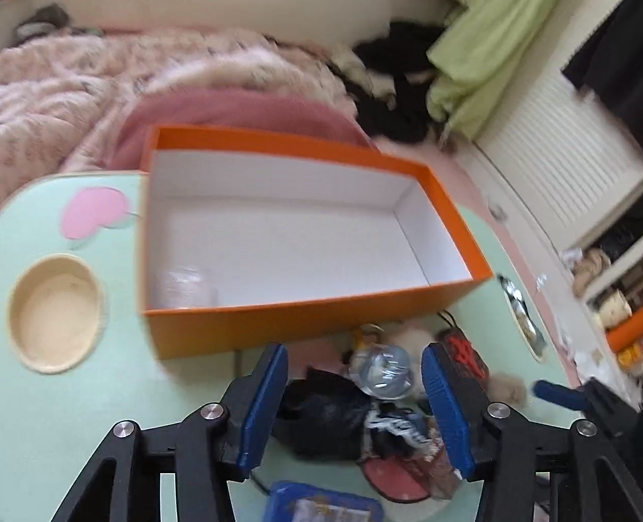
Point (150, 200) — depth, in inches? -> The estimated depth of point (150, 200) from the camera is 8.4 in.
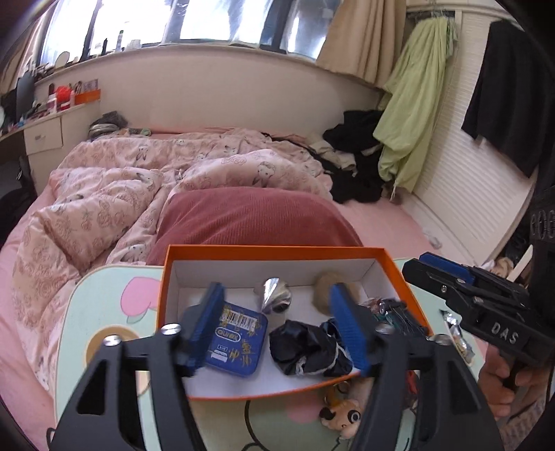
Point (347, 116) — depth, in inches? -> The estimated depth of point (347, 116) from the camera is 44.1 in.
